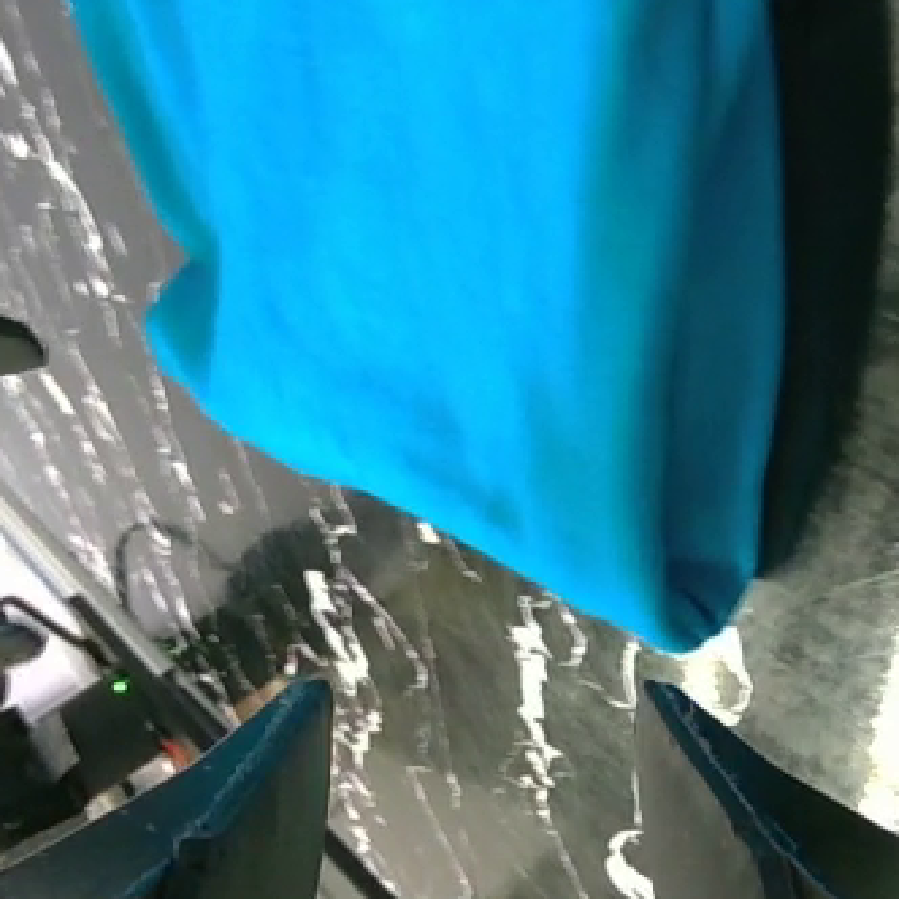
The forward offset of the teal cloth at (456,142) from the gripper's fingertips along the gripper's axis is 1.8 in.
